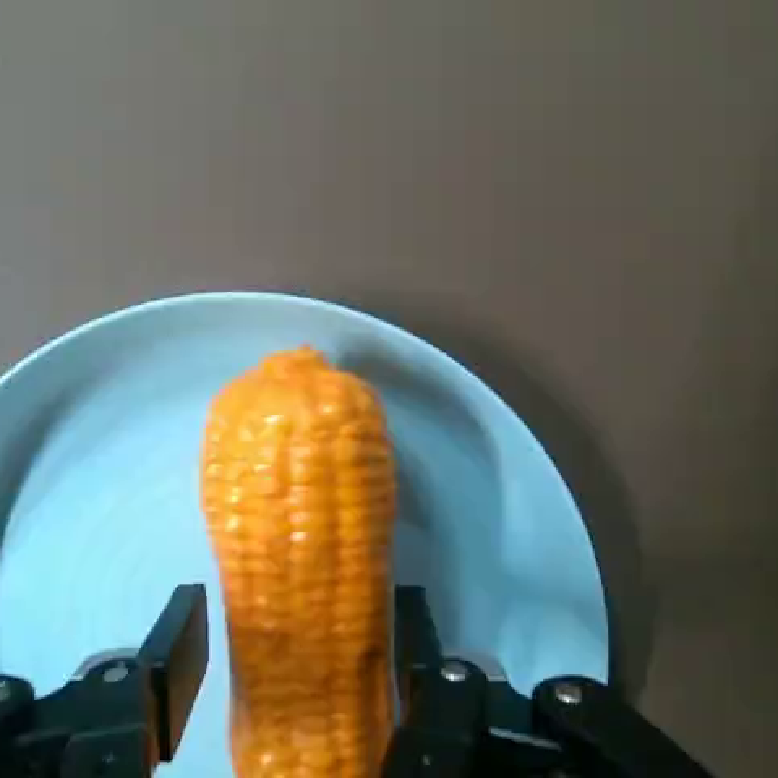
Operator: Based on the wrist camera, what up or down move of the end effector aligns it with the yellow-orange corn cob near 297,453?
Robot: 46 millimeters up relative to the gripper axis.
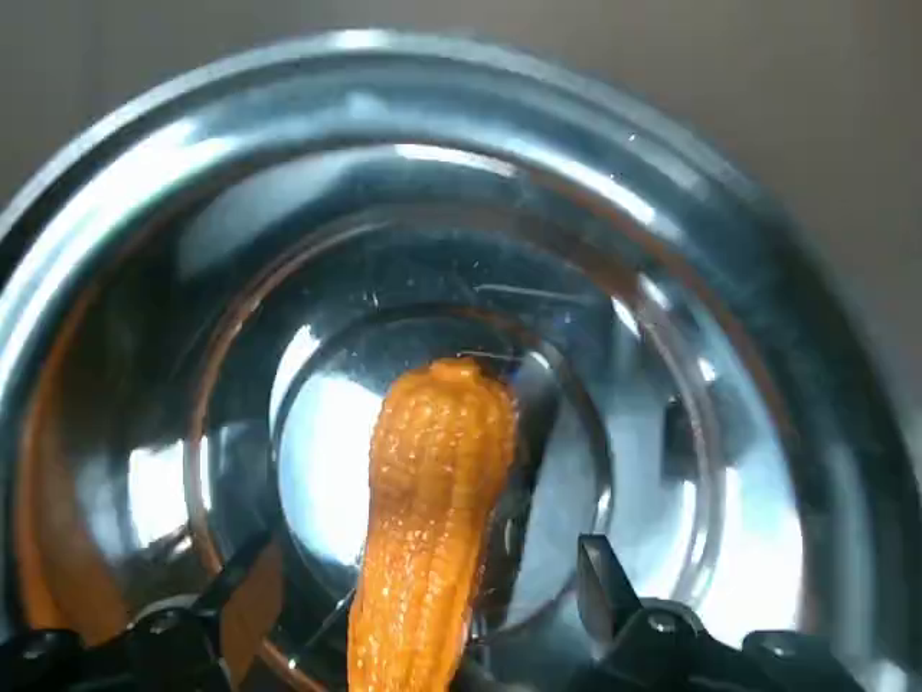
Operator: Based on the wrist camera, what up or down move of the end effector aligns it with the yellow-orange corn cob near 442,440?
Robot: 25 millimeters up relative to the gripper axis.
